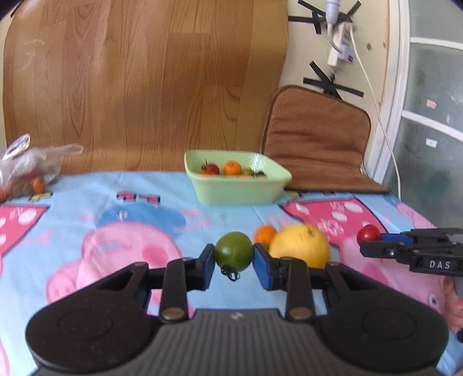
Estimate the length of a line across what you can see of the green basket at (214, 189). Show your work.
Actual size ≈ 16.2 cm
Opposite edges: (189, 177), (291, 178)
Size in pixels = √((291 - 189)² + (178 - 177)²) = 102 px
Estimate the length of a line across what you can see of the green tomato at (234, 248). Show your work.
Actual size ≈ 2.7 cm
Opposite edges: (228, 268), (240, 232)
Size in pixels = √((240 - 228)² + (268 - 232)²) = 38 px
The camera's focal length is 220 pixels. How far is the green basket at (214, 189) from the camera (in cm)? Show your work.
Distance = focal length · actual size / size in pixels = 220 · 16.2 / 102 = 34.9 cm
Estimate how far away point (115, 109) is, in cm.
40.5
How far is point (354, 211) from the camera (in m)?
0.378
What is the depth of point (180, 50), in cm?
36.9
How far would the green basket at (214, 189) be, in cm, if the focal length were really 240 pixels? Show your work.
Distance = focal length · actual size / size in pixels = 240 · 16.2 / 102 = 38.1 cm
